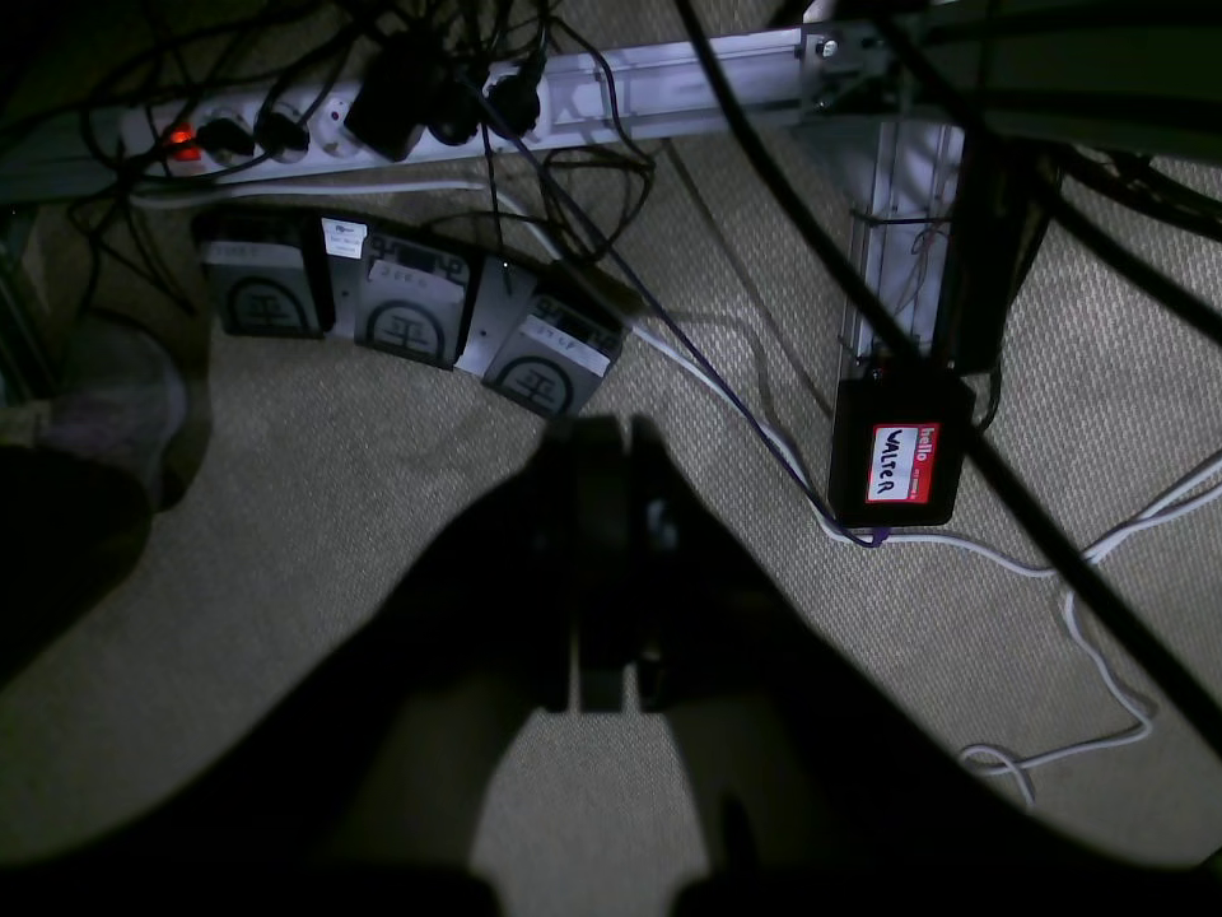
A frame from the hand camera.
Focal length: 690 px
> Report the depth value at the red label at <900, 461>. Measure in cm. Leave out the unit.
53.9
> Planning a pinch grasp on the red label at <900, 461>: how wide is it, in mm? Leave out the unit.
48
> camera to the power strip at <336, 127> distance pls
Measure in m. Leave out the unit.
0.431
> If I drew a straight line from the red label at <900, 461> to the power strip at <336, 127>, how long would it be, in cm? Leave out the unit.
46.4
